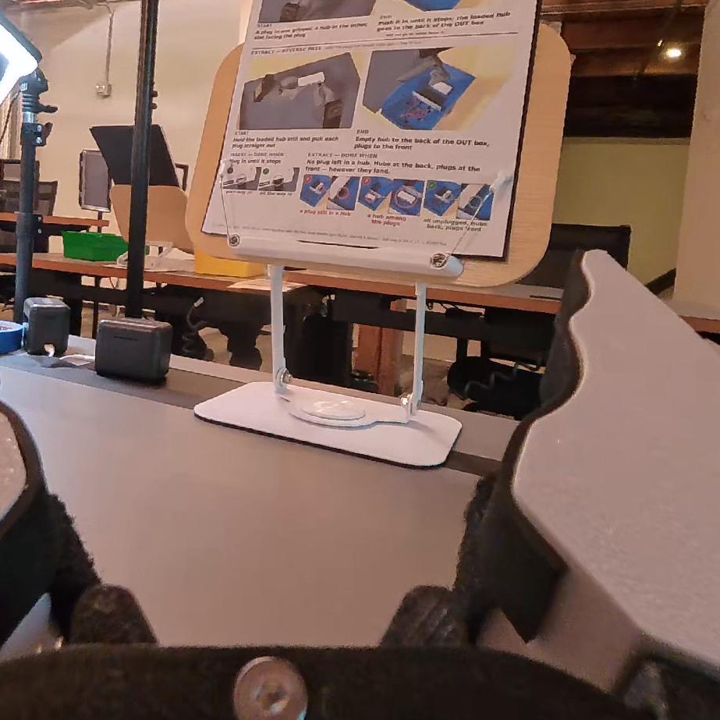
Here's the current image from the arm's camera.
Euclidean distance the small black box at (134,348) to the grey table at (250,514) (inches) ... 12.7
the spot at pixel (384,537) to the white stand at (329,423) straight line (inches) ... 7.6
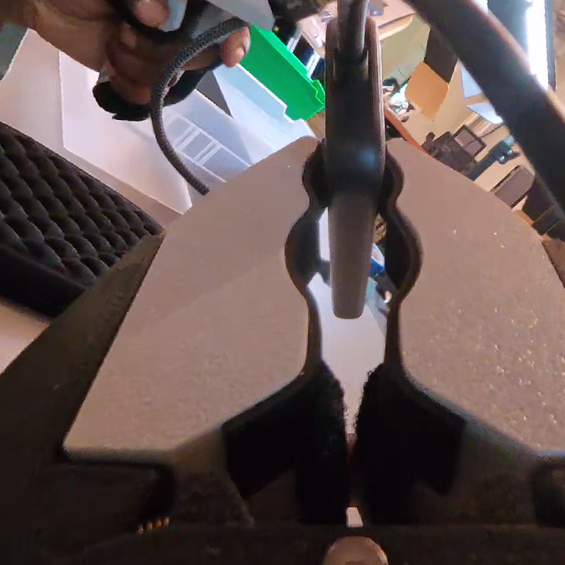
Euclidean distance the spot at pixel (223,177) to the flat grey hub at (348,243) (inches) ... 14.8
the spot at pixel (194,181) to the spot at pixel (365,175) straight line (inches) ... 14.0
